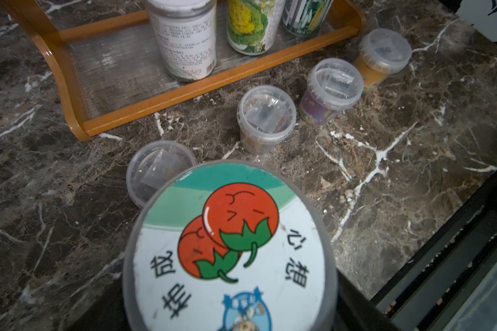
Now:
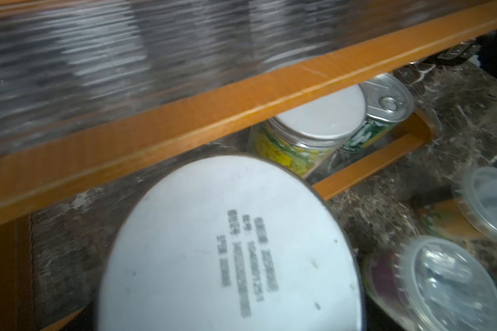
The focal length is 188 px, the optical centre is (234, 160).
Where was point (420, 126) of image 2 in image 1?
[354, 18]
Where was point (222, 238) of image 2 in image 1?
out of view
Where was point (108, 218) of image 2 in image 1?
[129, 69]
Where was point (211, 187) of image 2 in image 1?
out of view
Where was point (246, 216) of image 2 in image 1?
out of view
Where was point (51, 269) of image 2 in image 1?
[95, 93]
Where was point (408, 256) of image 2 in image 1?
[316, 67]
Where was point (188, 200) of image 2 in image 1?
out of view
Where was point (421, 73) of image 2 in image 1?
out of view
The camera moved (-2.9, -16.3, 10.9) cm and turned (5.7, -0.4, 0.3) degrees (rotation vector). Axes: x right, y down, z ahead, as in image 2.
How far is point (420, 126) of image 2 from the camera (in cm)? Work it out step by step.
Match in image 1: (354, 18)
Lens distortion: small, but non-square pixels can throw off triangulation
Depth by eye: about 24.7 cm
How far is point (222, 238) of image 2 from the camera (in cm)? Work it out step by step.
Match in image 1: out of view, so can't triangulate
Depth by eye: about 6.2 cm
